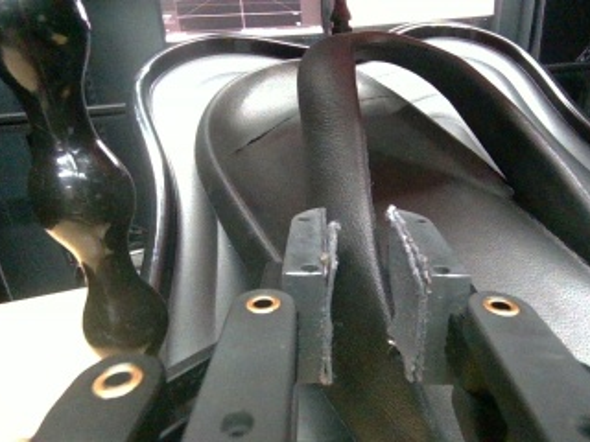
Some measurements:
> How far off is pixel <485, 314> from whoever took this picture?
Roughly 0.070 meters.
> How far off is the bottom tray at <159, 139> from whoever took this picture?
Roughly 0.216 meters.
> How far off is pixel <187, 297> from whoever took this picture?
Roughly 0.164 meters.
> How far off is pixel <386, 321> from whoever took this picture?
Roughly 0.109 meters.
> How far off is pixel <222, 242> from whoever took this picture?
Roughly 0.181 meters.
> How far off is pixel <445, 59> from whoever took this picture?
Roughly 0.223 meters.
